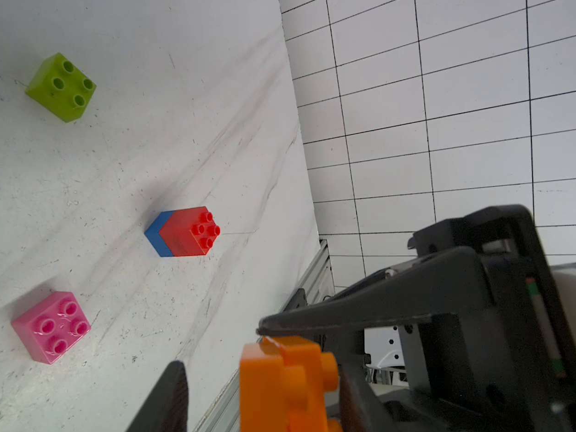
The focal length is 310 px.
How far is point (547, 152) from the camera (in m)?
0.562
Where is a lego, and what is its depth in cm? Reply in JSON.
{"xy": [61, 87], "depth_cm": 22.2}
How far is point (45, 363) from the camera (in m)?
0.217
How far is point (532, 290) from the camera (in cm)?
10.9
